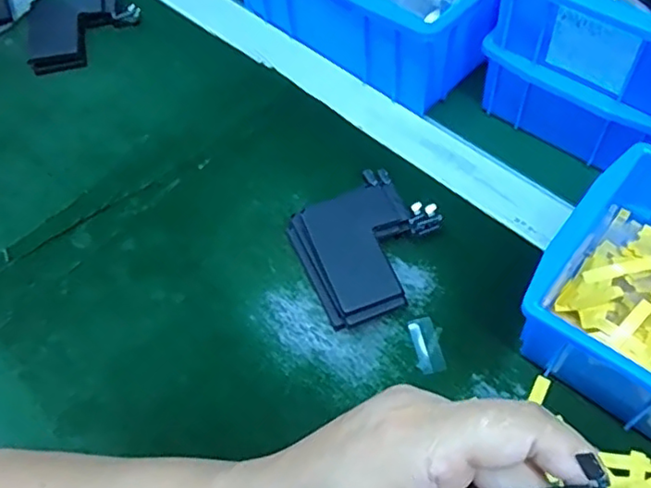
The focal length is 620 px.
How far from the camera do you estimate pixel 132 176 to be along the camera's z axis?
1.395 feet

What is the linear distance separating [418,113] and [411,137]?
19 mm

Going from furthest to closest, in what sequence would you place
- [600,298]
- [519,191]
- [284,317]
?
[519,191] → [284,317] → [600,298]

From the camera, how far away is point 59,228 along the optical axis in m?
0.404

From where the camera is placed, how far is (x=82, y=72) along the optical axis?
1.587 feet

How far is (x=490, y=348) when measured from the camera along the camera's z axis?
1.135 feet

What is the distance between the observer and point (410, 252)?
383 millimetres

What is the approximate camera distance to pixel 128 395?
1.134 ft

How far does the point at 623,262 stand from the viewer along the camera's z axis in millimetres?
338

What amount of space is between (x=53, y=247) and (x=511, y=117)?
0.317 metres

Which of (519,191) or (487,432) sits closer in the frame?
(487,432)

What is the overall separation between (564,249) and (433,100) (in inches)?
7.06

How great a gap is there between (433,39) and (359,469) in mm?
290

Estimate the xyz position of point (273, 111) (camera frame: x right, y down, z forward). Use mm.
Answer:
(-37, -98, 458)

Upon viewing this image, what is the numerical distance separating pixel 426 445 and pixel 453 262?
21.0 centimetres

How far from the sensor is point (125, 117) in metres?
0.452

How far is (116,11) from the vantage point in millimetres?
518

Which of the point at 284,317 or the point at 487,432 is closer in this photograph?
the point at 487,432

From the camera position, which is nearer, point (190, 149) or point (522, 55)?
point (522, 55)

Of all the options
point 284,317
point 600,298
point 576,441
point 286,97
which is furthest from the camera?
point 286,97

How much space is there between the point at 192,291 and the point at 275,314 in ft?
0.175

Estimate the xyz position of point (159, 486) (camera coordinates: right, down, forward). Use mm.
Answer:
(-58, 87, 226)

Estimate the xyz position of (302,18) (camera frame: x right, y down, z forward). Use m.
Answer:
(-0.016, -0.173, 0.472)
